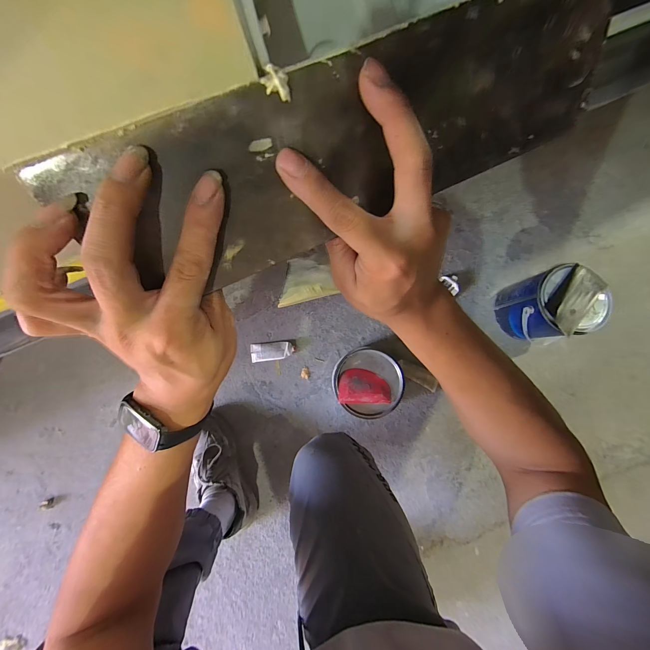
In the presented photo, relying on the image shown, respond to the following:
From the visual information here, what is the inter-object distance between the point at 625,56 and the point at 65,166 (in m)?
0.734

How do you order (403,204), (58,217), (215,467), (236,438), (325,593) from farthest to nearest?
(236,438)
(215,467)
(325,593)
(403,204)
(58,217)

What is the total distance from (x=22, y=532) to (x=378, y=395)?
0.808m

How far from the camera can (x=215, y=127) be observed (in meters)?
0.138

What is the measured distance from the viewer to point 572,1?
6.34 inches

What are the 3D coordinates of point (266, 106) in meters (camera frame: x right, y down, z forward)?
(-0.028, -0.107, 0.139)

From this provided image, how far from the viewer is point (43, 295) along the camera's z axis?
136 mm

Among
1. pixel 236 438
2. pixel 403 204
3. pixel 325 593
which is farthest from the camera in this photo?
pixel 236 438

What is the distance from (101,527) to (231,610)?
1.945ft

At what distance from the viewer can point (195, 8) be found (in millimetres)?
112

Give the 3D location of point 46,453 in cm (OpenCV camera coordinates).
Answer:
(-62.2, 28.6, 63.5)

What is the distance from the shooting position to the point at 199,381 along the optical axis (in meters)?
0.196

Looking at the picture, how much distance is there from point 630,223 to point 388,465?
90.9cm

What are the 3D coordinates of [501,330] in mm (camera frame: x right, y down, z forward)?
(437, 13, 701)

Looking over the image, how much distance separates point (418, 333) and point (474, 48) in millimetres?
185

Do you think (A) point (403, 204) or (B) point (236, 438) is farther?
(B) point (236, 438)

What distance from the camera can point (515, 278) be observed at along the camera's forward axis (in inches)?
28.85

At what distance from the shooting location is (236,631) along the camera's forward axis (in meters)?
0.605

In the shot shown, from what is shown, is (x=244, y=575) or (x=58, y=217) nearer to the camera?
(x=58, y=217)

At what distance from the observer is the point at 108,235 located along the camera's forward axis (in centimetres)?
12.5

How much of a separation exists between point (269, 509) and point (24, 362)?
65.1 centimetres

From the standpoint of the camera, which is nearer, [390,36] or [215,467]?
[390,36]

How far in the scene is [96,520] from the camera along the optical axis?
231 mm
